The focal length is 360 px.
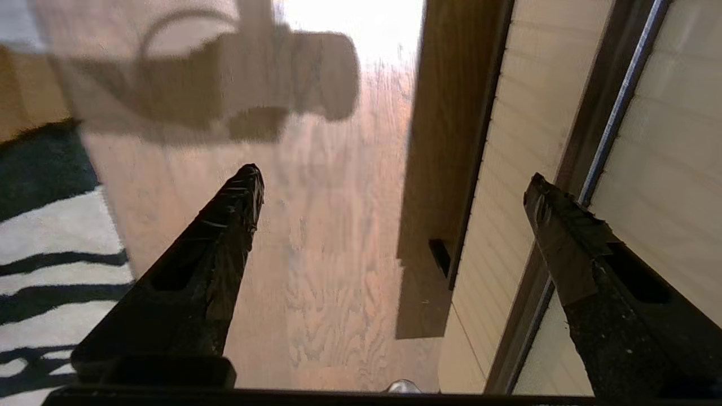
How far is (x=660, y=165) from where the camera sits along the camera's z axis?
0.543 feet

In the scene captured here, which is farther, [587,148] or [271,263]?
[271,263]

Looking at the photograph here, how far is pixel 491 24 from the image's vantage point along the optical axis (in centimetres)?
41.2

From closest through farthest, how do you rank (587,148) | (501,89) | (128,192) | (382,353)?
(587,148) → (501,89) → (128,192) → (382,353)

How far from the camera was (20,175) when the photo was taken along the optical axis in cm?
42.6

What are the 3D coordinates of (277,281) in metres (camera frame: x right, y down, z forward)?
(-0.132, 0.117, 0.559)

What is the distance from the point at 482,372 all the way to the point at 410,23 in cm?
38.0

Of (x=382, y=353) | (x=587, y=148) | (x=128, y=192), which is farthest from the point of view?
(x=382, y=353)

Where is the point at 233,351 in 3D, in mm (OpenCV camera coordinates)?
(-223, 251, 622)

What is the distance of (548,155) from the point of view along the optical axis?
255mm

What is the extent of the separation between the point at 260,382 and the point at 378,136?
503 millimetres

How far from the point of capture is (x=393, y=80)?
43.0 cm

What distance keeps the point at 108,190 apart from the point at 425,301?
0.491m

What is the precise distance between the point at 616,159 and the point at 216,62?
1.248ft

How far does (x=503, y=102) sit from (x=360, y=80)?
0.567 feet

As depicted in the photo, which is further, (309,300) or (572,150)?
(309,300)

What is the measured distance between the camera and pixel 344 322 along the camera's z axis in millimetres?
625

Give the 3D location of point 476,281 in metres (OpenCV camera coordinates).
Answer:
(0.119, 0.081, 0.384)

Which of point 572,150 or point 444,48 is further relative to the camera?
point 444,48

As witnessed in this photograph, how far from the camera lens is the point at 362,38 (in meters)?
0.403

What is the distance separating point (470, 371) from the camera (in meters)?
0.405

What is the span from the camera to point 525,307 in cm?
26.0

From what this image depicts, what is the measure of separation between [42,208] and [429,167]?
1.615 feet
